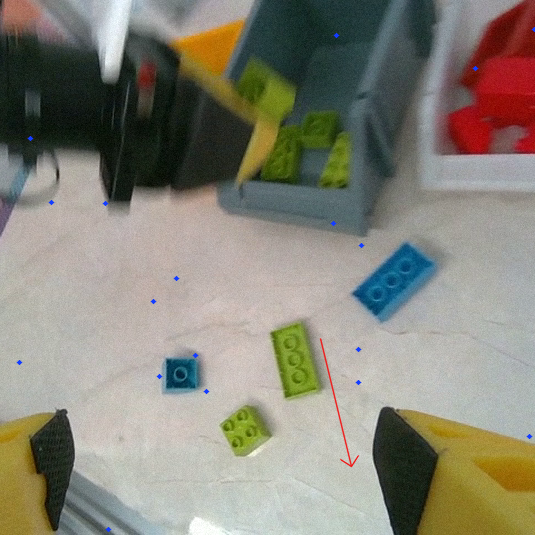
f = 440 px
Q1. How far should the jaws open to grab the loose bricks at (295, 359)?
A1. 0.034 m.

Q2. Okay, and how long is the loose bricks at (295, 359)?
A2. 0.062 m.

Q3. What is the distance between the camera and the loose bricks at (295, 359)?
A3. 0.392 m.

